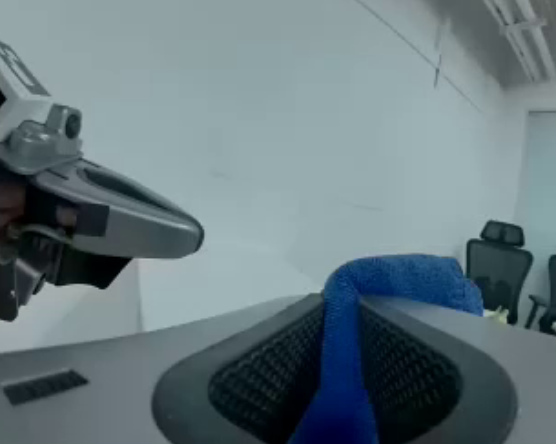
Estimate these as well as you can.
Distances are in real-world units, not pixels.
what is distance between pixel (376, 121) and pixel (493, 19)
6.7 ft

Measure the straight-line distance from pixel (394, 20) to pixel (314, 277).
4.9 ft

Tell me if pixel (535, 290) is farther away than pixel (314, 277). Return a boolean.
true

Does pixel (493, 19) appear closer to the camera than pixel (301, 24) in this picture? Return a boolean.
false

Can you estimate how far pixel (496, 206) is from pixel (301, 24)?
7.6 ft

Which is at less depth: pixel (394, 20) or pixel (496, 206)?
pixel (394, 20)

what depth is pixel (376, 121) at
4.3 ft

